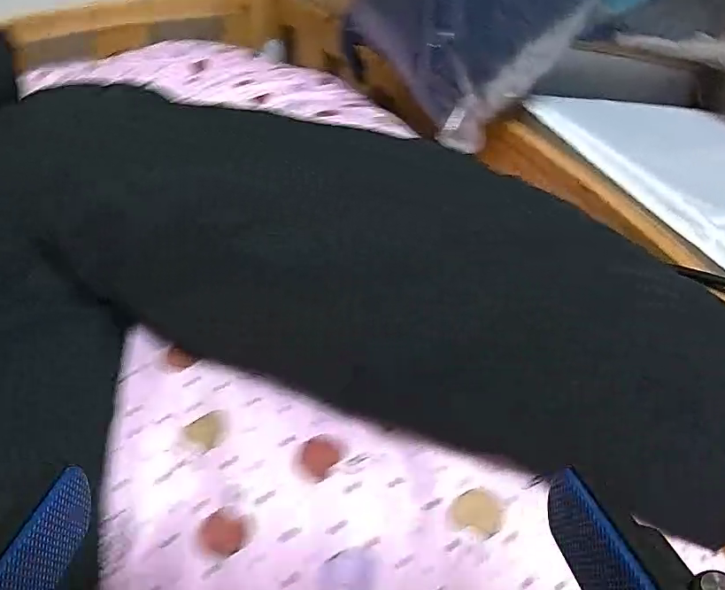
<question>Looking at this photo, what's the depth of the point at (x=119, y=439), in cm? A rough figure will do.</question>
<answer>18 cm</answer>
<question>Is the distance from the camera to the point at (x=65, y=91) smaller than the distance from the camera to the point at (x=55, y=229)?</question>
<answer>No</answer>
<question>Tell me how far it is between the point at (x=55, y=229) and the point at (x=554, y=390). I need it in cm. A rough figure will do.</question>
<answer>25 cm</answer>
<question>What's the z-distance of the point at (x=327, y=349) from the camera, in cm? A rough figure will do.</question>
<answer>21 cm</answer>
<question>I want to know how far the point at (x=119, y=439) is from the point at (x=304, y=508). I need it in cm. A rough figure will do.</question>
<answer>7 cm</answer>
<question>If you measured from the camera, would the point at (x=554, y=390) or the point at (x=6, y=21) be closer?</question>
<answer>The point at (x=554, y=390)</answer>
<question>From the camera, how far is the point at (x=304, y=508), in cm? A rough figure will do.</question>
<answer>17 cm</answer>
<question>What's the spatial distance between the point at (x=327, y=349) and the point at (x=6, y=21), in cm? A rough figure will do.</question>
<answer>105 cm</answer>
